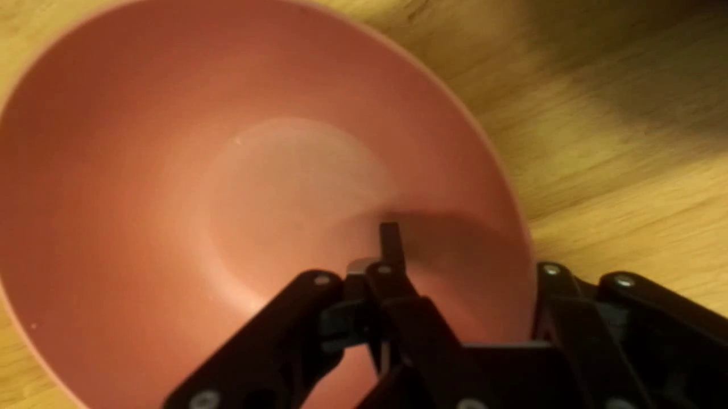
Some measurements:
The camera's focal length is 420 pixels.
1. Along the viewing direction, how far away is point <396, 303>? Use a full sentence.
From the viewpoint of this photo, point <396, 303> is 10.1 centimeters away.
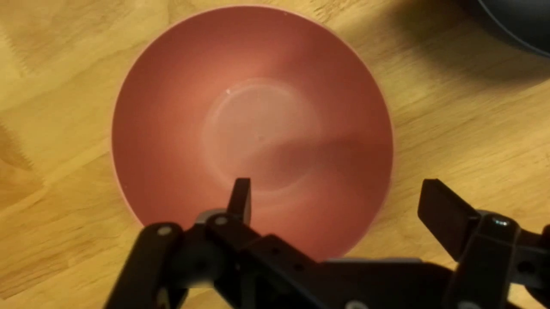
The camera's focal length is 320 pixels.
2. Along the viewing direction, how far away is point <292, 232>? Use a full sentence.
From the viewpoint of this photo, point <292, 232> is 23.7 centimeters away.
